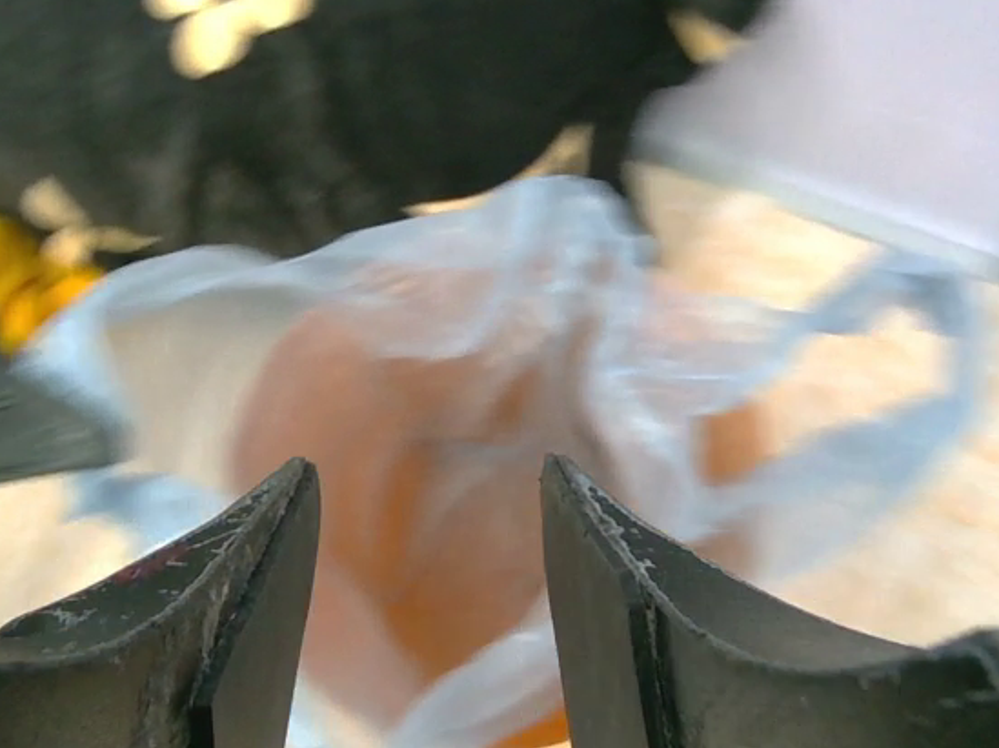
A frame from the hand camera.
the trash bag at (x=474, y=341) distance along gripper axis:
17.4 cm
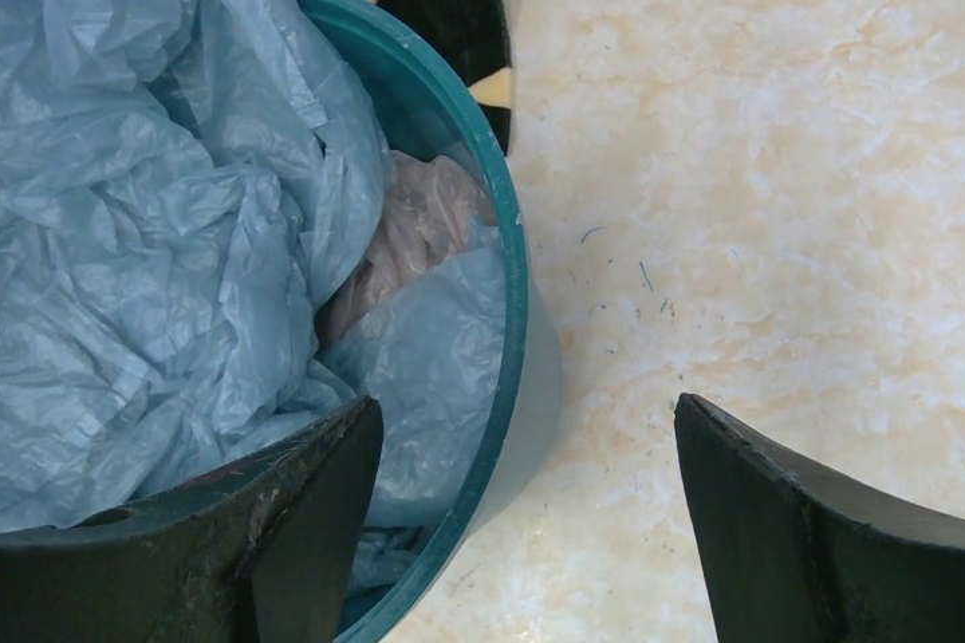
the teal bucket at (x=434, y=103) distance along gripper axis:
10.0 cm
